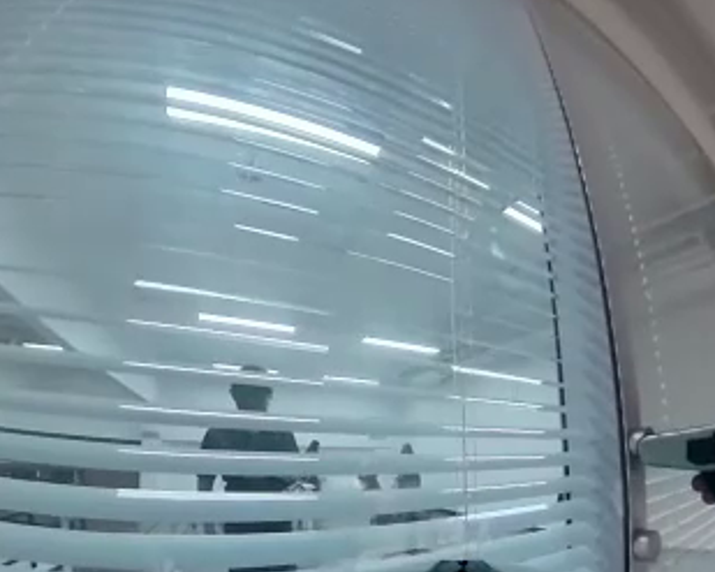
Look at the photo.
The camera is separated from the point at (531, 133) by thirty-five centimetres.
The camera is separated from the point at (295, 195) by twenty-one centimetres.
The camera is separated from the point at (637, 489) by twenty centimetres.
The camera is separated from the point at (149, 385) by fifteen centimetres.
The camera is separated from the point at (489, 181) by twenty-nine centimetres.
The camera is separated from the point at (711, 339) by forty centimetres.
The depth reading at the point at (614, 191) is forty centimetres.
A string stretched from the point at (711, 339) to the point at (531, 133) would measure forty-seven centimetres.
